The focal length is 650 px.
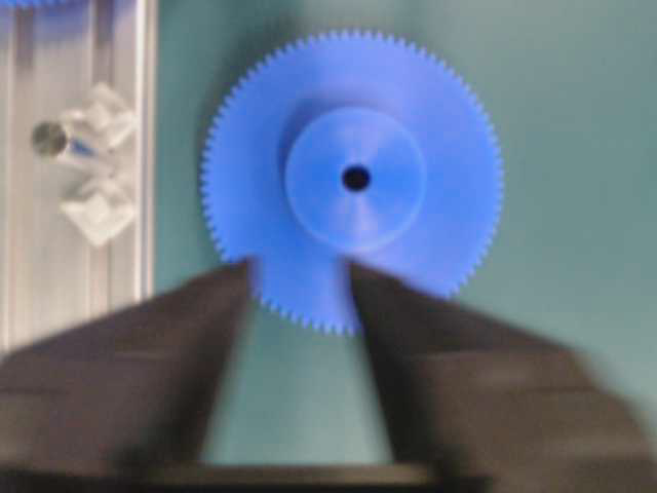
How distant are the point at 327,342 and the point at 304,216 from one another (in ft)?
0.374

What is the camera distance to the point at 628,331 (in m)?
0.285

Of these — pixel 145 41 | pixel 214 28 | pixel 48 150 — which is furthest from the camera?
pixel 214 28

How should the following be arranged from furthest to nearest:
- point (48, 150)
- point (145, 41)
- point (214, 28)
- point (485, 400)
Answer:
point (214, 28), point (145, 41), point (48, 150), point (485, 400)

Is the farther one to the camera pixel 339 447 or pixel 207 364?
pixel 339 447

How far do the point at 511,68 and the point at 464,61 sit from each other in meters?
0.021

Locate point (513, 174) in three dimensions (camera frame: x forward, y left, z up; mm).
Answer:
(288, -87, 30)

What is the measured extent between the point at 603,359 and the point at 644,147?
0.096 meters

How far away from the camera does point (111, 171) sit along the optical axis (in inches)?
9.65

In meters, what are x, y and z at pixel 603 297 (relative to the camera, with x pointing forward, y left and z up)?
(0.285, -0.125, -0.024)

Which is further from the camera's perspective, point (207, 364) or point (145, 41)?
point (145, 41)

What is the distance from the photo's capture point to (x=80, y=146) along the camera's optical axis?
0.689 feet

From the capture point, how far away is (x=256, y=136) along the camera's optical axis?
258 mm

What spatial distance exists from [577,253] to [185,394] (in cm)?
23.8

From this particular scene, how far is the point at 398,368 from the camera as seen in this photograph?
92mm

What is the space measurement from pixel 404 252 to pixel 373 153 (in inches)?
1.61

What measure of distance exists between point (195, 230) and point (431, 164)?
0.334ft

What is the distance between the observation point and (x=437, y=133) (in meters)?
0.260

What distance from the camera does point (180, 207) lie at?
0.911 ft

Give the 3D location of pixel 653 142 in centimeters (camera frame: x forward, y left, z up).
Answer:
(29.1, -15.1, 4.5)

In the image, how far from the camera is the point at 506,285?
0.284 metres

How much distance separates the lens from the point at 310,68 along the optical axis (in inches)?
10.22

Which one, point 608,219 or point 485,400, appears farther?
point 608,219
